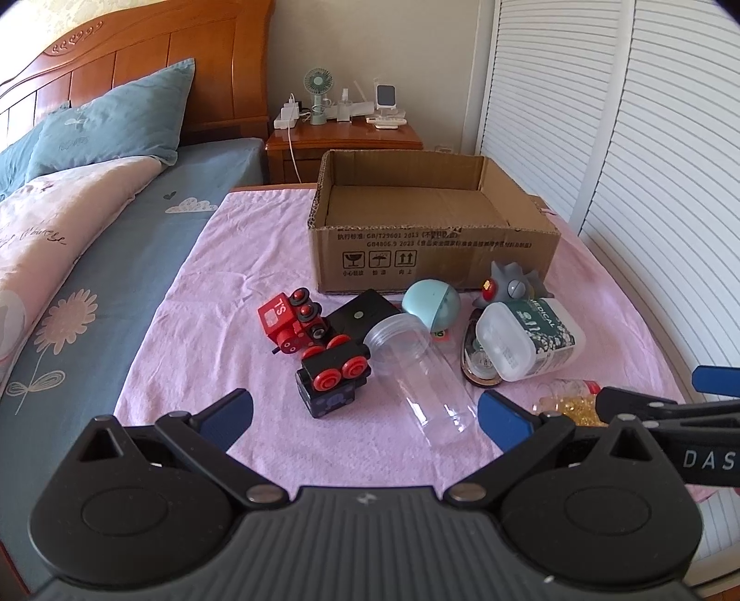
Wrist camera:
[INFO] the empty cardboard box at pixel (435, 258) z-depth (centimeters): 32
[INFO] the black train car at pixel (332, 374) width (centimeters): 6
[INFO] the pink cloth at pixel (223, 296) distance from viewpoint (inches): 13
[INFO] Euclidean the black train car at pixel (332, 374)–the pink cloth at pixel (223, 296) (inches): 7
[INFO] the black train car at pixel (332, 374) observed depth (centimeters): 22
